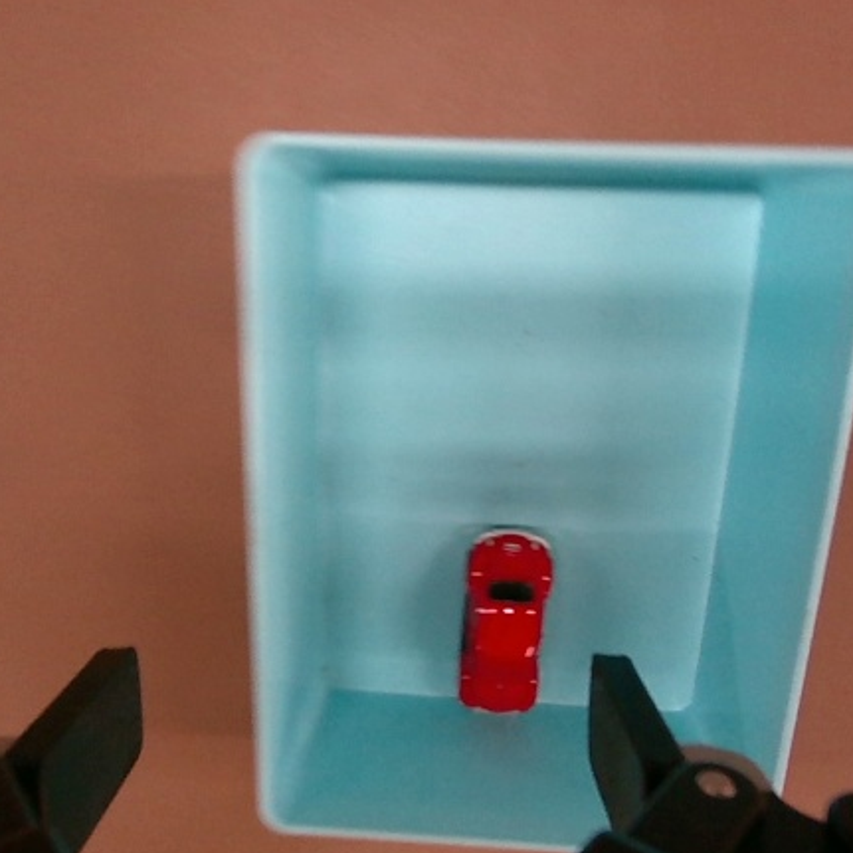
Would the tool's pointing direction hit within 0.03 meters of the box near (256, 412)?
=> No.
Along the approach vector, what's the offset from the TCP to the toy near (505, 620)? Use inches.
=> 9.1
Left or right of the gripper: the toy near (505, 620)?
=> right
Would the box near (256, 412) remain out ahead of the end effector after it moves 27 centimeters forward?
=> No.
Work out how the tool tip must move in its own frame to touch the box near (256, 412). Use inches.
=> left 2.3, up 1.3, forward 6.4
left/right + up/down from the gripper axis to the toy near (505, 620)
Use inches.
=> right 2.2, down 3.4
